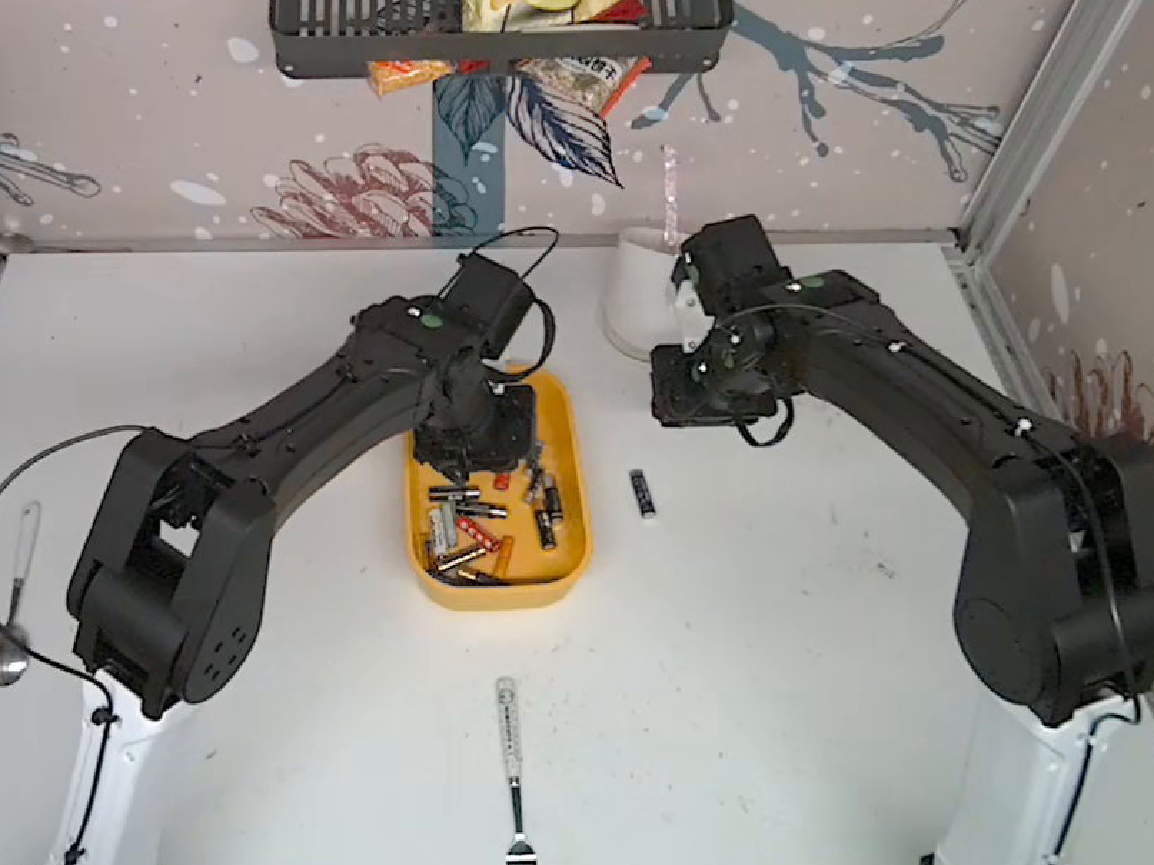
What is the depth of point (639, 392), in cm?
110.0
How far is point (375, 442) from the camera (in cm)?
65.4
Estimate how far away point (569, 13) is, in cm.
89.8
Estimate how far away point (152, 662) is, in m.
0.551
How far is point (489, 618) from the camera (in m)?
0.924
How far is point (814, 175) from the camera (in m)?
1.237
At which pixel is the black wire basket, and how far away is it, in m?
(372, 6), 1.084 m
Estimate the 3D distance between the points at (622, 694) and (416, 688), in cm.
17.8
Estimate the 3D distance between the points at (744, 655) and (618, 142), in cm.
58.5
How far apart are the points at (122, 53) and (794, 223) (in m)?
0.806
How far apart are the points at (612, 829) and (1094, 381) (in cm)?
68.5
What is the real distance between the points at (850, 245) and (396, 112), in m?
0.567
